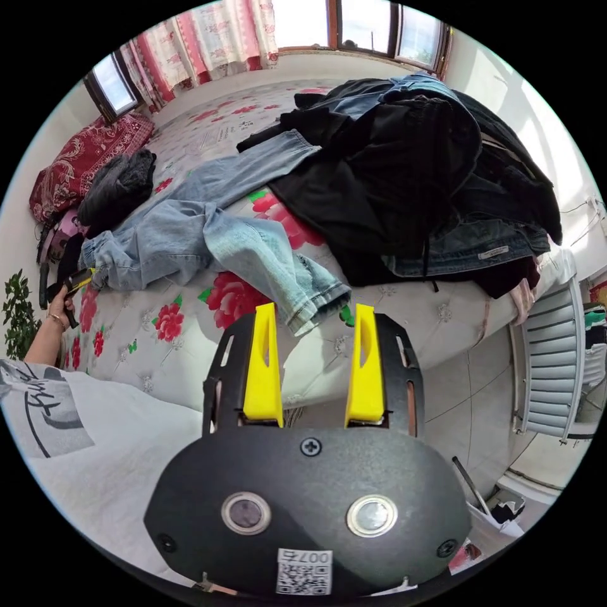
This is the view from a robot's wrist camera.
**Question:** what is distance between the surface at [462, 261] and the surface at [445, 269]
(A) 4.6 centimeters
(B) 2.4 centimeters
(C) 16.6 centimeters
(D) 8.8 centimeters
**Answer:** (A)

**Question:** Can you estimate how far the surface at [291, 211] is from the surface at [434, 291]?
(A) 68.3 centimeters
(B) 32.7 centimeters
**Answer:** (B)

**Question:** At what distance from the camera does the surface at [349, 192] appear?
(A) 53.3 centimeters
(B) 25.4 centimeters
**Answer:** (B)

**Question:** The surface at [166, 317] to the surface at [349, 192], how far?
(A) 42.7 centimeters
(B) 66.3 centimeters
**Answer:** (A)

